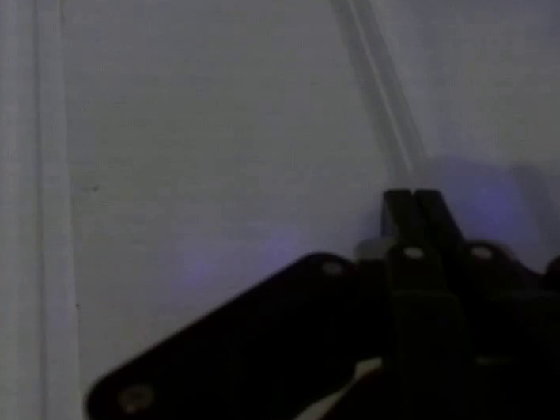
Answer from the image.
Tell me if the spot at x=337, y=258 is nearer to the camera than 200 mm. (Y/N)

Y

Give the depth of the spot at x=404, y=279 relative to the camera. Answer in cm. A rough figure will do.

~12 cm

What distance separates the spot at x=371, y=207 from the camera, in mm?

~189 mm

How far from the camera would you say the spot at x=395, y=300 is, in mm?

~103 mm

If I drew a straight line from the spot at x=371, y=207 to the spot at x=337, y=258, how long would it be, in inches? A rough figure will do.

~3 in

